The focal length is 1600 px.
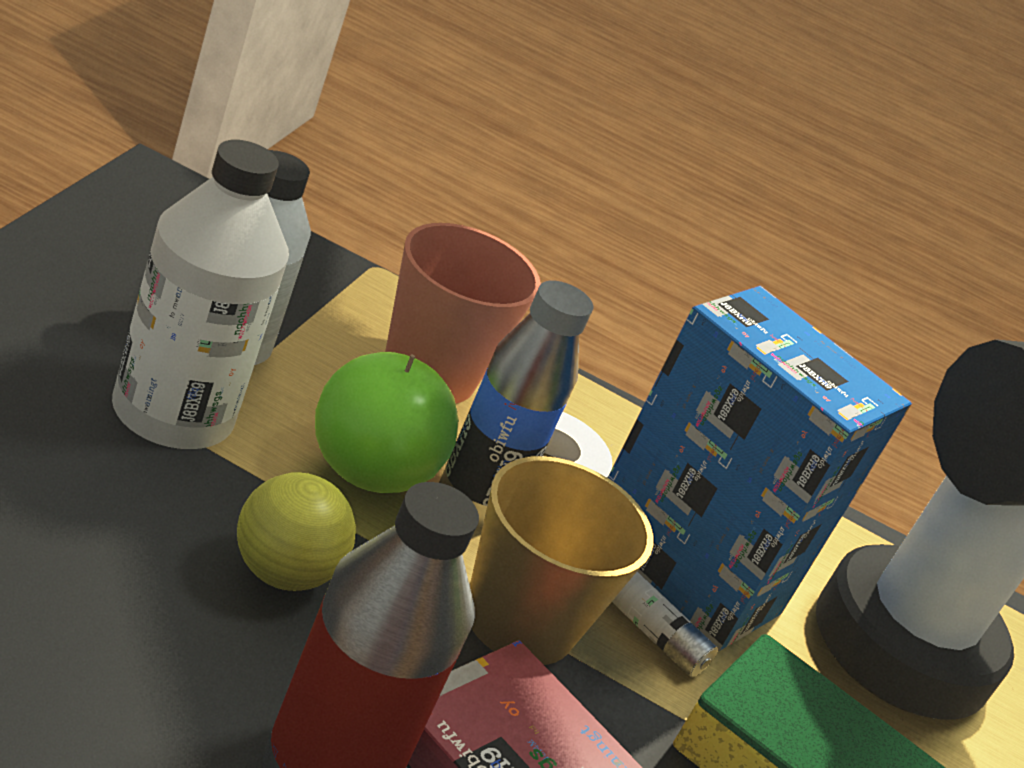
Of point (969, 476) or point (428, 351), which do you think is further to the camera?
point (428, 351)

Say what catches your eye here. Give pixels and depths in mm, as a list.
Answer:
- battery [666, 626]: 829 mm
- ball [295, 531]: 744 mm

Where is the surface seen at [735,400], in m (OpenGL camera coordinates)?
(0.114, -0.008, -0.812)

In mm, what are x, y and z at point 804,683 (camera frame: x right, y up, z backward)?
(146, -150, -799)

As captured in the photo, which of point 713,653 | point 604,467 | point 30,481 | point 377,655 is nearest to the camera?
point 377,655

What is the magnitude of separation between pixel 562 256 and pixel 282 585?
1.784 meters

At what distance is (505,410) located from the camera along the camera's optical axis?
827 millimetres

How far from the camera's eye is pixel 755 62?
3.524 meters

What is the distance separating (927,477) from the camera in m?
2.359

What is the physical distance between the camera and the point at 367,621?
0.616 m

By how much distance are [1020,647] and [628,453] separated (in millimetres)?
284

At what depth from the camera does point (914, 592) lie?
0.861 meters

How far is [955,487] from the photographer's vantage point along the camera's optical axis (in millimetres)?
837

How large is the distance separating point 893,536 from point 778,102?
2491mm

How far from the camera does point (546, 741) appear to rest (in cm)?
71.9

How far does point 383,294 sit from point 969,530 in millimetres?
396

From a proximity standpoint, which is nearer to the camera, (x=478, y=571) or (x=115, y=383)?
(x=478, y=571)

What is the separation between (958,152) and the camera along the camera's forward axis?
351.8 centimetres
